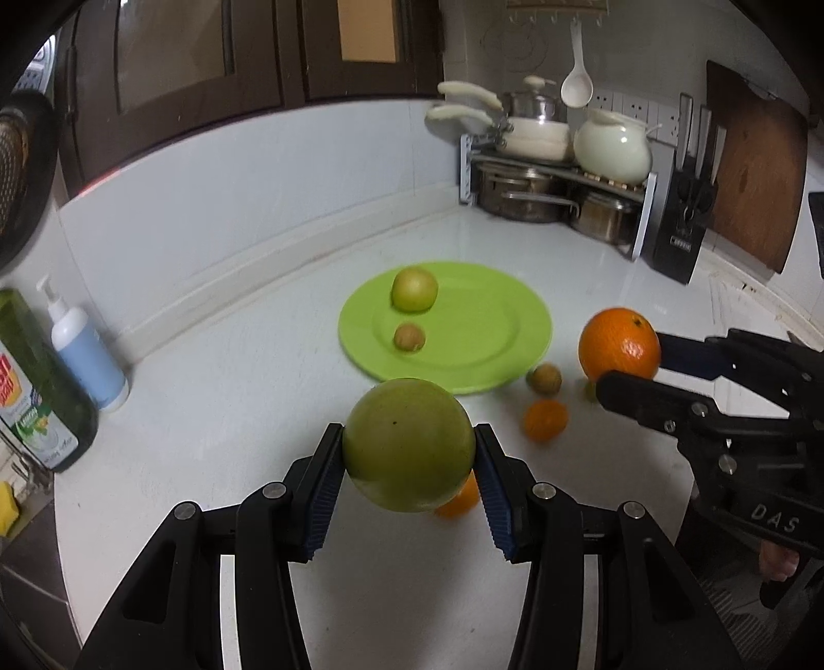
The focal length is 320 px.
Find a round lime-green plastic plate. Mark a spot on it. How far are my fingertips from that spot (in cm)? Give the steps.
Where the fingertips would meet: at (408, 432), depth ≈ 13.1 cm
Round lime-green plastic plate: at (487, 329), depth ≈ 31.9 cm
Forward = object depth − fingertip depth = 31.9 − 13.1 = 18.8 cm
Right of the fingertips ≈ 8.2 cm
Down from the fingertips ≈ -5.7 cm
Distance = √(forward² + right² + down²) = √(18.8² + 8.2² + (-5.7)²) = 21.3 cm
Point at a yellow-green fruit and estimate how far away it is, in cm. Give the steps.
Pixel: (416, 284)
Edge pixels: (391, 289), (438, 289)
Size in the image = 438 − 391 = 47 px
Real size ≈ 4.8 cm
Distance = focal length × real size / size in the image = 320 × 4.8 / 47 = 32.7 cm
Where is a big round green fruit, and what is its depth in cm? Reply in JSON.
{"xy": [407, 436], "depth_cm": 9.0}
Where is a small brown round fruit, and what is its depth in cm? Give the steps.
Pixel: (410, 338)
Edge pixels: (393, 337), (425, 337)
Size in the image = 425 − 393 = 32 px
Real size ≈ 2.8 cm
Distance = focal length × real size / size in the image = 320 × 2.8 / 32 = 28.0 cm
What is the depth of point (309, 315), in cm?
36.4
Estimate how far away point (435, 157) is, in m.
0.563
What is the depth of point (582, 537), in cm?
5.5
